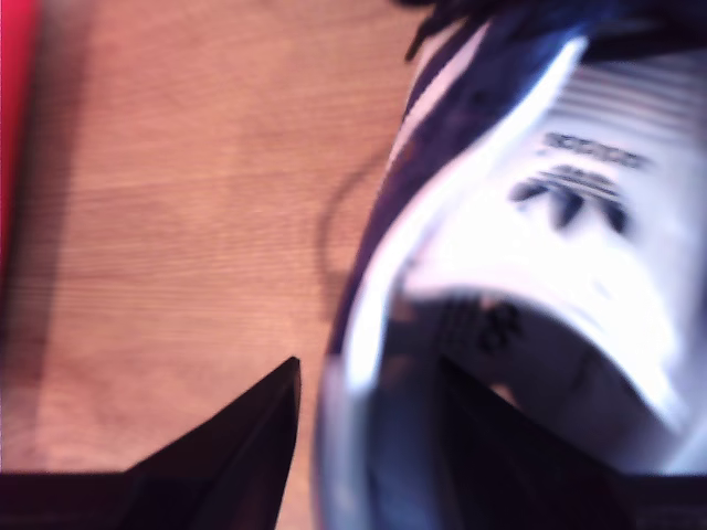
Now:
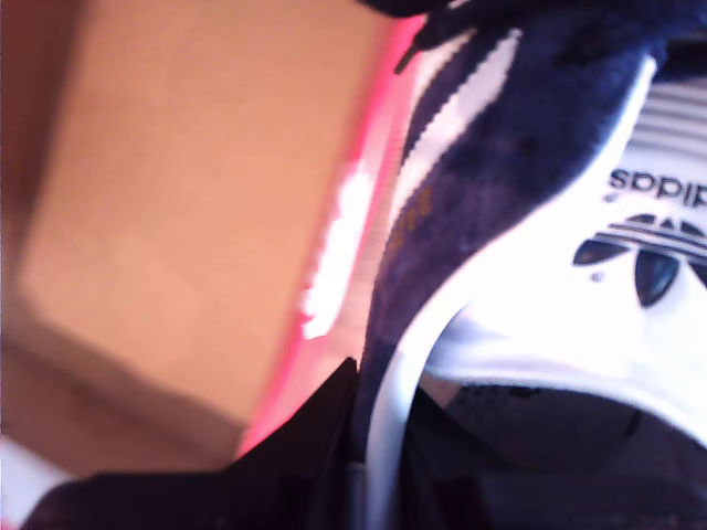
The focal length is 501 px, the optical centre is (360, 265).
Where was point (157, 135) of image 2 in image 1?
out of view
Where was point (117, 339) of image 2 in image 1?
out of view
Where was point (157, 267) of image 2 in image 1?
out of view
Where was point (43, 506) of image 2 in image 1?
on the gripper
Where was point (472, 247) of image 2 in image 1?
moved
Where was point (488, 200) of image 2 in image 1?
moved
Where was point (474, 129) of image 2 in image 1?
moved
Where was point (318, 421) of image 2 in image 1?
on the gripper
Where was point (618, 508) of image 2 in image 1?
on the gripper
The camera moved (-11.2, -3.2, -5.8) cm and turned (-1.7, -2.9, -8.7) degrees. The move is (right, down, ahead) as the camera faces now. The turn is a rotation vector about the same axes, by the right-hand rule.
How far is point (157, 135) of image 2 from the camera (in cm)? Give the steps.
Same point in image 1: out of view, so can't triangulate
Depth by eye ≈ 28.4 cm
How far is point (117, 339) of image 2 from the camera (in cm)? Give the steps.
Same point in image 1: out of view, so can't triangulate
Depth by eye ≈ 30.6 cm
